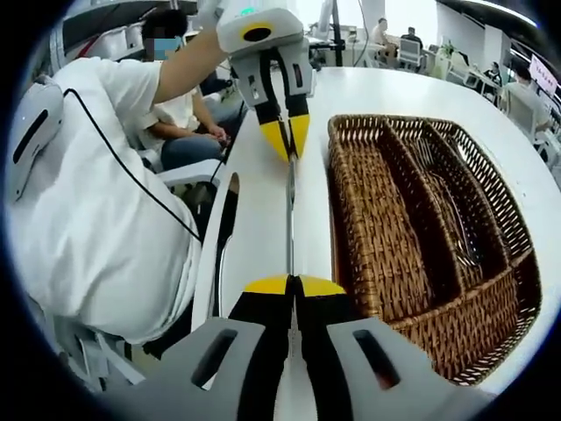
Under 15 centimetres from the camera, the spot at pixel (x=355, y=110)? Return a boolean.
false
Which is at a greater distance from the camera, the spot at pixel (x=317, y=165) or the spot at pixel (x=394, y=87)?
the spot at pixel (x=394, y=87)
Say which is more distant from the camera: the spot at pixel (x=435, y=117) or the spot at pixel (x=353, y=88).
the spot at pixel (x=353, y=88)
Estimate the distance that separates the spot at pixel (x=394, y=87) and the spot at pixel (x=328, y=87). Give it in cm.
21.5 centimetres
